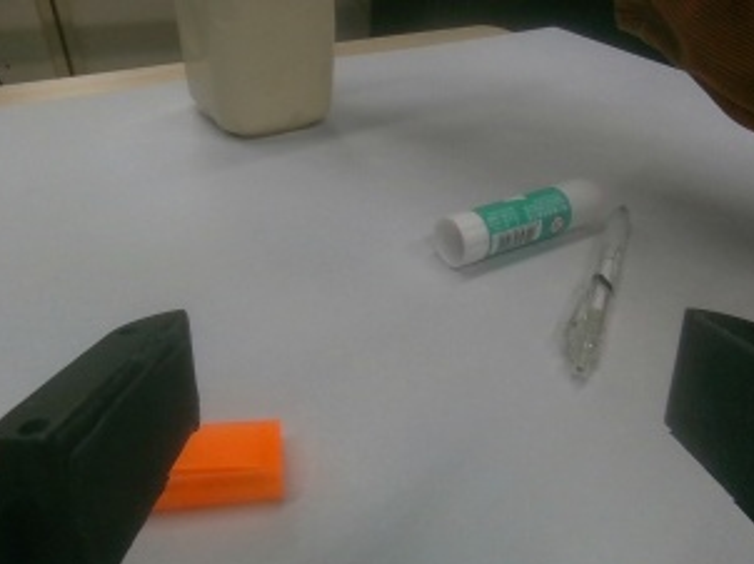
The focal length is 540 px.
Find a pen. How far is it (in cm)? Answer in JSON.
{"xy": [587, 323], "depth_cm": 23.3}
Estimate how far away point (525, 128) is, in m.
0.409
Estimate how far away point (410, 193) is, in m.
0.320
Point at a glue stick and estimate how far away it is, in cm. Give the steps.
Location: (483, 230)
Edges: (511, 198), (526, 246)
Size in the image = √((526 - 511)² + (246 - 198)²) = 50 px
Real size ≈ 2.5 cm
Distance = focal length × real size / size in the image = 540 × 2.5 / 50 = 27.0 cm
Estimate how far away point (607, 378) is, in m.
0.221
